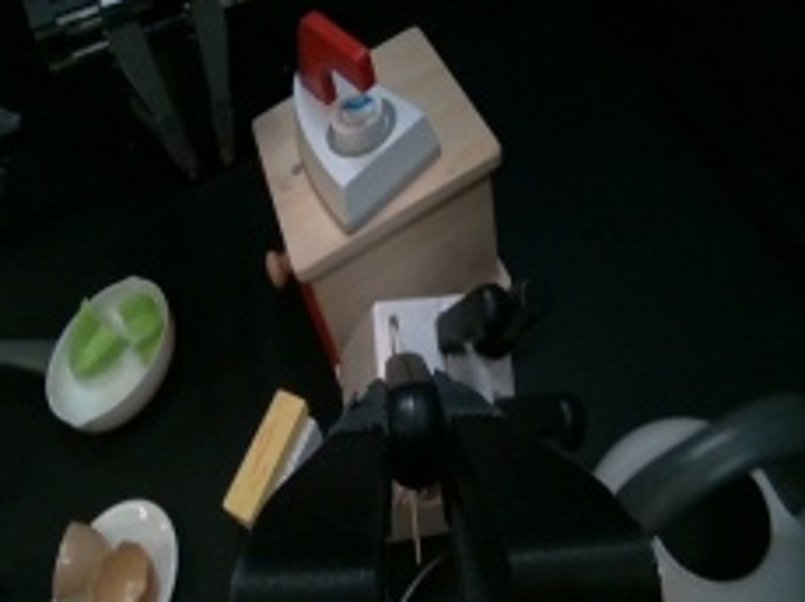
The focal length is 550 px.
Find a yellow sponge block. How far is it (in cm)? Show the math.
Pixel: (288, 418)
Endpoints: (248, 449), (283, 466)
Span in pixels = √((283 − 248)² + (466 − 449)²) = 39 px
Actual span ≈ 2.9 cm
Distance = focal length × actual span / span in pixels = 550 × 2.9 / 39 = 40.9 cm
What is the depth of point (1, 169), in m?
0.827
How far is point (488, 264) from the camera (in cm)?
41.2
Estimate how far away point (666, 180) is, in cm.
46.7
